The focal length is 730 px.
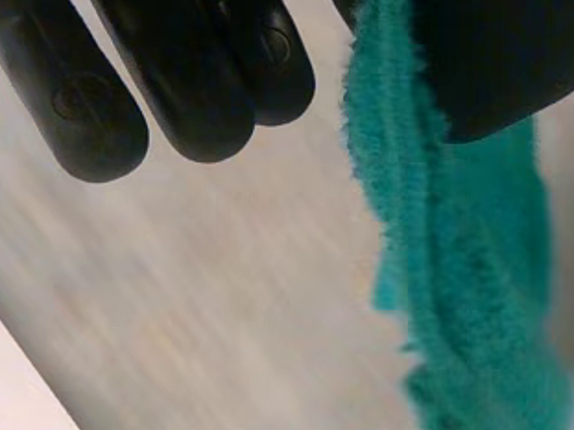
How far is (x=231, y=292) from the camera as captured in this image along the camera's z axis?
0.590 meters

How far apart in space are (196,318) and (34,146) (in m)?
0.194

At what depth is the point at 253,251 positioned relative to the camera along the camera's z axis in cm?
58.5

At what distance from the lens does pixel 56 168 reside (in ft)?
1.948

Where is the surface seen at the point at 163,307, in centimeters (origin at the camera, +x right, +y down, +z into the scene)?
(-10.0, 7.4, 59.6)

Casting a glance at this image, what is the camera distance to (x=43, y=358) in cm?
60.7

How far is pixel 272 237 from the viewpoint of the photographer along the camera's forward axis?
58.3cm

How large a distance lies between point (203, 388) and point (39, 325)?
0.146m

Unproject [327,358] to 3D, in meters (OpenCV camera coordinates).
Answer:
(0.033, 0.115, 0.588)

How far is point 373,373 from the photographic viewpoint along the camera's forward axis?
1.923ft

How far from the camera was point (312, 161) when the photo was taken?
1.885ft

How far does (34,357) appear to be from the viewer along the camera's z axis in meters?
0.607

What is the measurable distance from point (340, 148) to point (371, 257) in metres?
0.090

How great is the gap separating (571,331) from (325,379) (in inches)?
7.72

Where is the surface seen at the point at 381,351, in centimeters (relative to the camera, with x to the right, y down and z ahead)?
(7.5, 10.8, 58.4)

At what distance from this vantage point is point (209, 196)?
0.584 m
